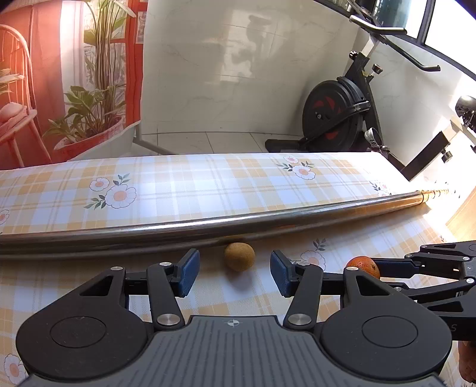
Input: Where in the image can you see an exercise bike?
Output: (336, 116)
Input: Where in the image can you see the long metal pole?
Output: (208, 229)
